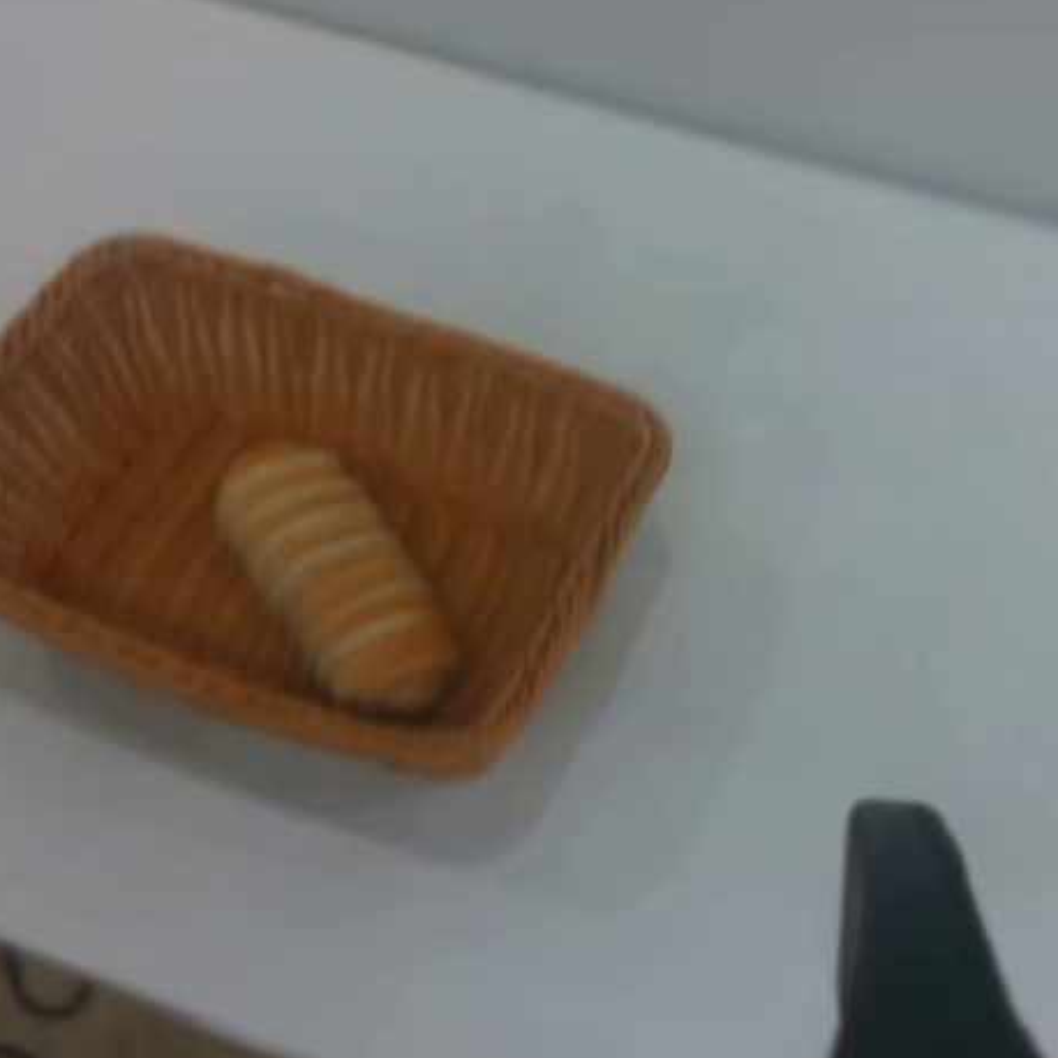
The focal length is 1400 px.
What's the grasp width for the bread? A rough figure will do.
Answer: 2 inches
